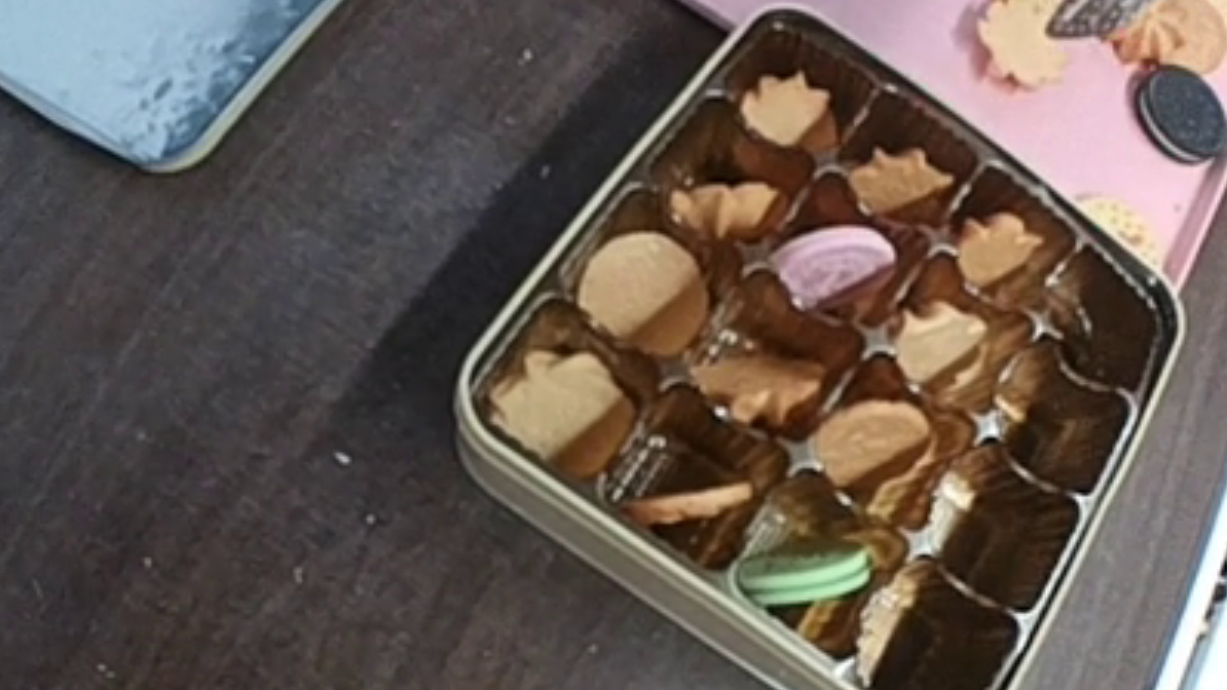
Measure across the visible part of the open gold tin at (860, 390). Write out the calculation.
Physical size ≈ 18.2 cm
Endpoints: (587, 204), (1086, 545)
Apparent size = √((1086 - 587)² + (545 - 204)²) = 604 px
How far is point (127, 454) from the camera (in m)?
0.30
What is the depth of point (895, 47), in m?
0.39
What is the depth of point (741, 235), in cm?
32.1
